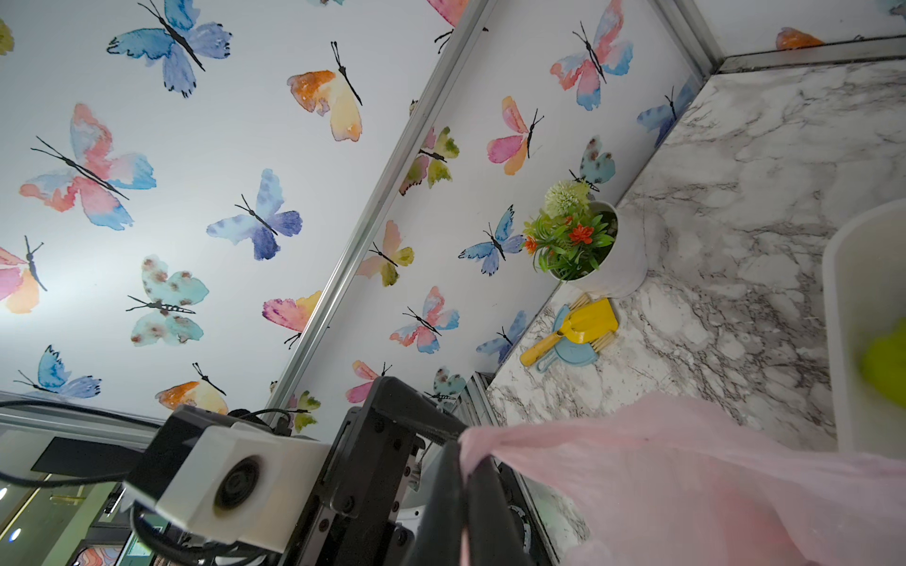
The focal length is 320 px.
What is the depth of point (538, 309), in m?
0.737
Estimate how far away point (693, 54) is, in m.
0.551
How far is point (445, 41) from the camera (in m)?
0.473
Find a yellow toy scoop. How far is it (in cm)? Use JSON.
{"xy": [590, 321], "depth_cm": 53.6}
